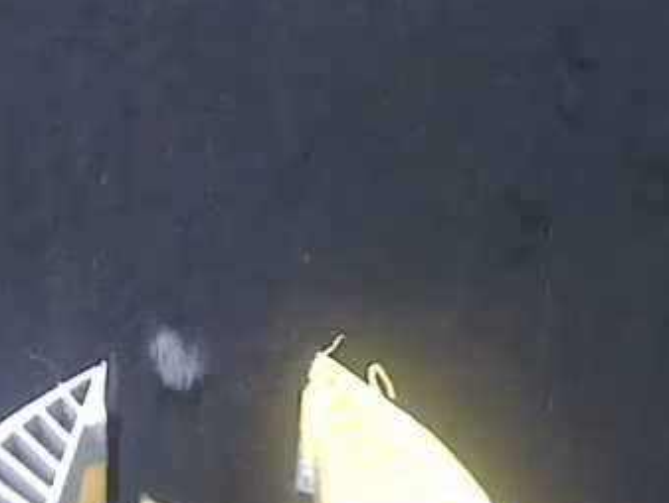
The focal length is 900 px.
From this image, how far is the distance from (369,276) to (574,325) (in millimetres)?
41

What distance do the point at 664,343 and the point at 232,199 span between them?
90 millimetres

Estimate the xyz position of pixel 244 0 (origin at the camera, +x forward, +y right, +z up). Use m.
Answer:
(0.206, -0.021, 0.057)

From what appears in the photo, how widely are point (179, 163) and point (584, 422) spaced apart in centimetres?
9.4

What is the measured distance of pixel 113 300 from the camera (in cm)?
17.1

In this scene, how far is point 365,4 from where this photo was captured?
0.695 ft

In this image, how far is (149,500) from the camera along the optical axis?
15.6cm

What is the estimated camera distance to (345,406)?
124 millimetres

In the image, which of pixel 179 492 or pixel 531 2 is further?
pixel 531 2

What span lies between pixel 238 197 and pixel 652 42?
105 millimetres

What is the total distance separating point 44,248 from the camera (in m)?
0.173

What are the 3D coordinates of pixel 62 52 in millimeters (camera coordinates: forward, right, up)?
(192, -60, 44)

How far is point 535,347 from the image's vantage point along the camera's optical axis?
0.182 m

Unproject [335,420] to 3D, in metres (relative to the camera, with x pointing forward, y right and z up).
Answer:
(0.121, 0.000, -0.023)

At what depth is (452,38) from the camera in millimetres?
212

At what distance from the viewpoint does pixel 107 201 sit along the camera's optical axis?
180mm

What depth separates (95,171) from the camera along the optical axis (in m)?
0.182

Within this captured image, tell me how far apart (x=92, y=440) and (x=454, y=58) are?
0.131 meters

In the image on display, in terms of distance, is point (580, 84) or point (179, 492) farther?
point (580, 84)
